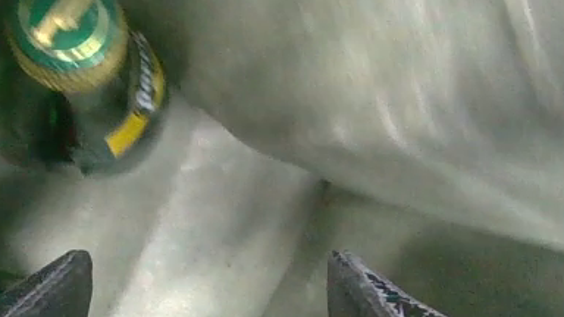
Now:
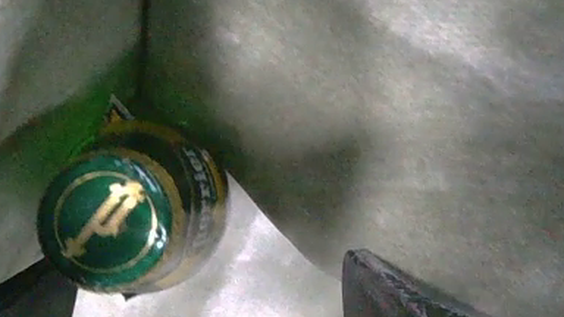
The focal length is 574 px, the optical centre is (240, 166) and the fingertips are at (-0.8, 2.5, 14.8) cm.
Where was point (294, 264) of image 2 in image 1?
[237, 167]
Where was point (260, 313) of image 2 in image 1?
[208, 216]
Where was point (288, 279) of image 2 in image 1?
[232, 184]
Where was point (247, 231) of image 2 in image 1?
[189, 142]
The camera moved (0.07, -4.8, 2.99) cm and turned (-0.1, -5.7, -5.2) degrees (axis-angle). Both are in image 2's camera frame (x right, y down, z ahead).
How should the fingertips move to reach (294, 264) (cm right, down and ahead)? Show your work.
In image 1: (237, 167)
Lens distortion: small
With the camera's turn undone = (237, 167) rotated by (0.1, 5.7, 5.2) degrees = (294, 168)
Parallax in y = 168 − 264 = -96 px
Pixels from centre = 168 − 166 = 2 px
Depth = (focal length × move down − pixels from centre × move ahead) ÷ parallax = (574 × (-4.8) − 2 × 2.99) ÷ (-96) = (-2755.2 − 5.98) ÷ (-96) = -2761.18 ÷ (-96) = 28.8 cm
Right of the camera = (x − centre x) × depth ÷ focal length = (294 − 240) × 28.8 ÷ 574 = 2.7 cm
Down from the camera = (y − centre y) × depth ÷ focal length = (264 − 166) × 28.8 ÷ 574 = 4.9 cm
Offset = (right, down, depth) − fingertips = (2.7, 4.9, 28.8) − (-0.8, 2.5, 14.8) = (3.5, 2.4, 14.0) cm
Is that point where the fingertips would close? no
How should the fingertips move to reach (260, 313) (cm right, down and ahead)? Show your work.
In image 1: (208, 216)
Lens distortion: small
With the camera's turn undone = (208, 216) rotated by (0.1, 5.7, 5.2) degrees = (261, 214)
Parallax in y = 214 − 313 = -99 px
Pixels from centre = 214 − 166 = 48 px
Depth = (focal length × move down − pixels from centre × move ahead) ÷ parallax = (574 × (-4.8) − 48 × 2.99) ÷ (-99) = (-2755.2 − 143.52) ÷ (-99) = -2898.72 ÷ (-99) = 29.3 cm
Right of the camera = (x − centre x) × depth ÷ focal length = (260 − 240) × 29.3 ÷ 574 = 1.0 cm
Down from the camera = (y − centre y) × depth ÷ focal length = (313 − 166) × 29.3 ÷ 574 = 7.5 cm
Offset = (right, down, depth) − fingertips = (1.0, 7.5, 29.3) − (-0.8, 2.5, 14.8) = (1.8, 5.0, 14.5) cm
Is that point where the fingertips would close? no
